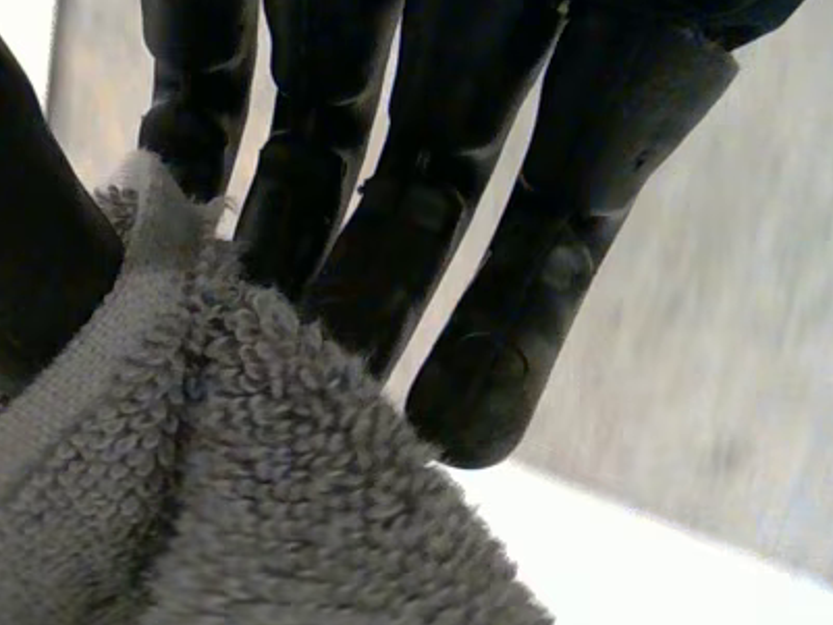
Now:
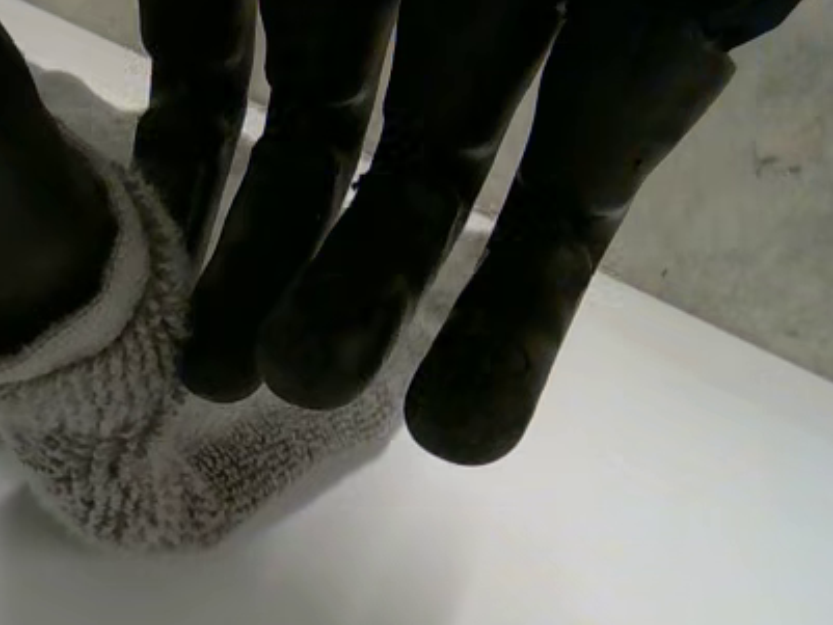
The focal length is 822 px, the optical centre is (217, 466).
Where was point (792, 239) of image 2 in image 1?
out of view
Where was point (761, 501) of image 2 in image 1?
out of view
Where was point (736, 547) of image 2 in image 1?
out of view
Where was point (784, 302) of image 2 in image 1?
out of view
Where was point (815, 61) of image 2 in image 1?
out of view
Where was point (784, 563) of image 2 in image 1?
out of view
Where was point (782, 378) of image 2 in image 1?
out of view
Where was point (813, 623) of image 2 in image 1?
out of view
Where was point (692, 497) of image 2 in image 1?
out of view
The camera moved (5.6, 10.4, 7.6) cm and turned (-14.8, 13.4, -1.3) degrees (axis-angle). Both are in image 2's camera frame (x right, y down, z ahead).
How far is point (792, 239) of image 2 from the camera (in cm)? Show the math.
Same point in image 1: out of view, so can't triangulate
Estimated depth ~ 55.4 cm
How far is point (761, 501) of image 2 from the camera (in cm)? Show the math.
Same point in image 1: out of view, so can't triangulate
Estimated depth ~ 33.1 cm
